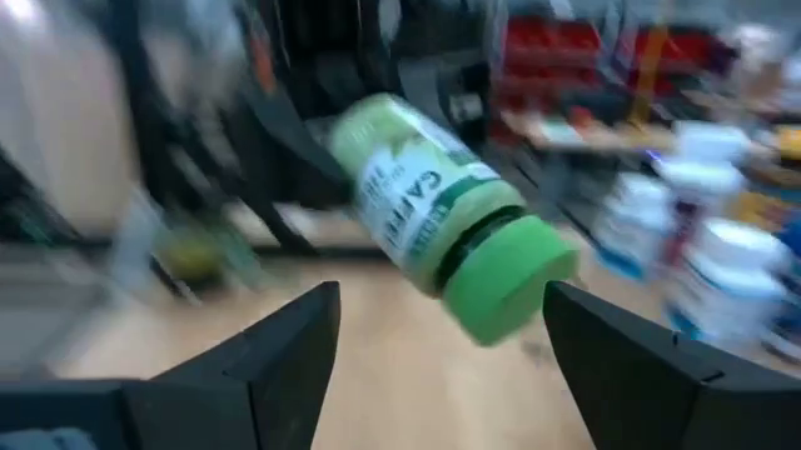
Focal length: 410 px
Operator: Where should a highlight box go to cover the green cap seen at column 523, row 256, right or left?
A) right
B) left
Robot: A)
Operator: Sliding the white cap seen at column 735, row 244 away from the green cap seen at column 523, row 256? Push it right or left, as the camera sees it?
A) left
B) right
Robot: B)
Operator: The white cap seen at column 735, row 244 never gets reached by a sideways scan starting at the image centre if the scan goes which way, left or right?
A) left
B) right
Robot: A)
Operator: Does the green cap seen at column 523, row 256 miss out on being the more distant of it and the white cap seen at column 735, row 244 from the lens?
A) yes
B) no
Robot: A)
